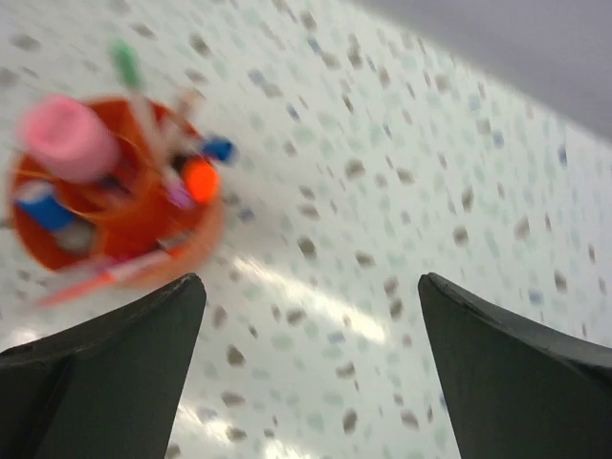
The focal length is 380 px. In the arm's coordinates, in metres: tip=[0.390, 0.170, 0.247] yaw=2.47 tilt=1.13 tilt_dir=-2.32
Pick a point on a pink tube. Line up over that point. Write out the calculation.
Pink tube: pixel (64, 136)
Going straight down, the gripper lands at: (276, 310)
Gap right in the image: about -0.131 m
Gap up in the image: about 0.086 m
Image right, in the arm's axes = (cos(yaw), sin(yaw)) = (cos(2.47), sin(2.47)) = (-0.783, 0.622)
Image up, in the arm's axes = (-sin(yaw), cos(yaw)) = (-0.622, -0.783)
Move = gap right * image right + gap up * image up = -0.131 * (-0.783, 0.622) + 0.086 * (-0.622, -0.783) = (0.049, -0.149) m
New position = tip + move = (0.390, 0.170) + (0.049, -0.149) = (0.439, 0.021) m
Distance to move = sqrt(0.049^2 + (-0.149)^2) = 0.157 m
Lined up before the move (within 0.02 m)? 0.157 >= 0.02, so no
